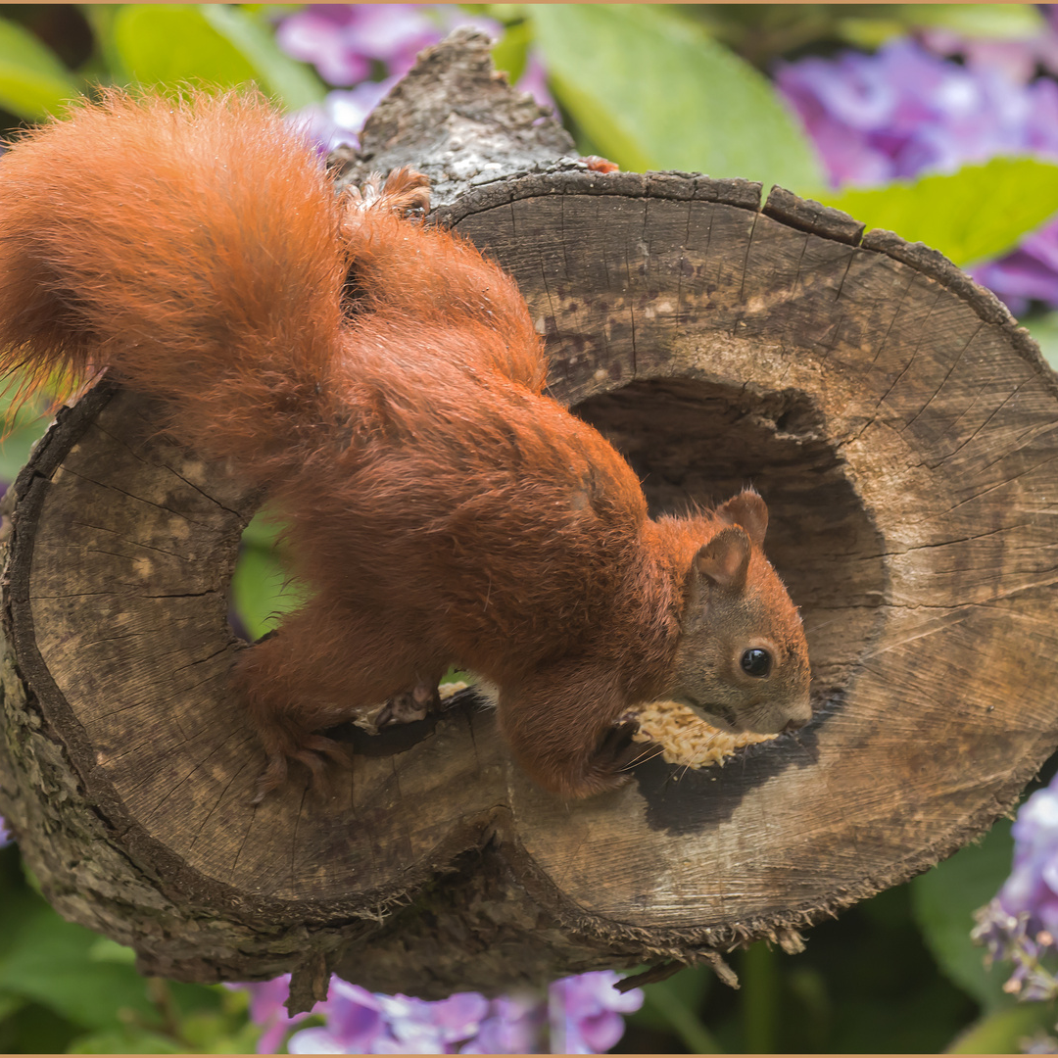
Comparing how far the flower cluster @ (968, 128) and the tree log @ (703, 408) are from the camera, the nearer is the tree log.
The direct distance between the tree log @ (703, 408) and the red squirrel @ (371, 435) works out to 11.4 centimeters.
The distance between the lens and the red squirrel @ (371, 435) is 42.4 centimeters.
